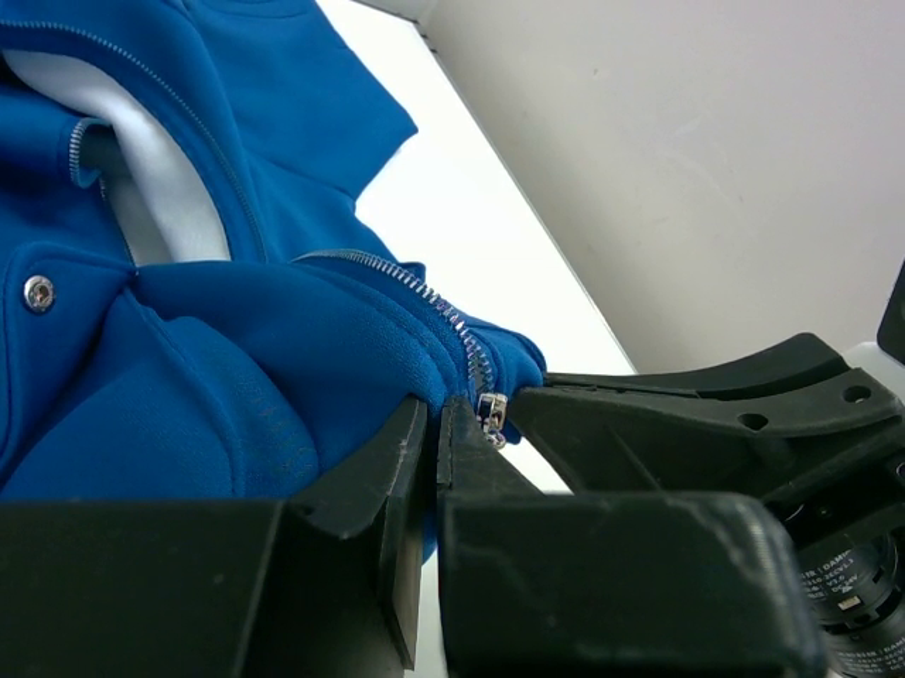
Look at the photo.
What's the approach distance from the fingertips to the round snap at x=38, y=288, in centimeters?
~2.4 cm
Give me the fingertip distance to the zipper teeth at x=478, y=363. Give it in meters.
~0.019 m
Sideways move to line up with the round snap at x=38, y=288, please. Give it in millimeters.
left by 108 mm
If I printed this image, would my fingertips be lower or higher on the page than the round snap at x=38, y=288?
lower
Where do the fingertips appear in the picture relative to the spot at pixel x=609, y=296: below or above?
below
